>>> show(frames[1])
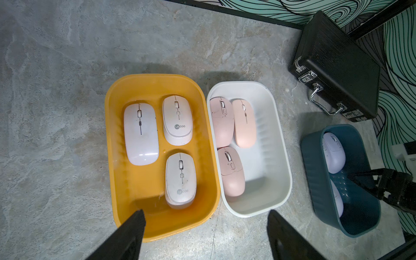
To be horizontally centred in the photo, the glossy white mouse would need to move right.
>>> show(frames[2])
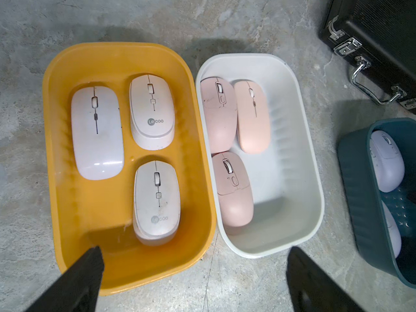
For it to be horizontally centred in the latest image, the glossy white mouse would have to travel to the right.
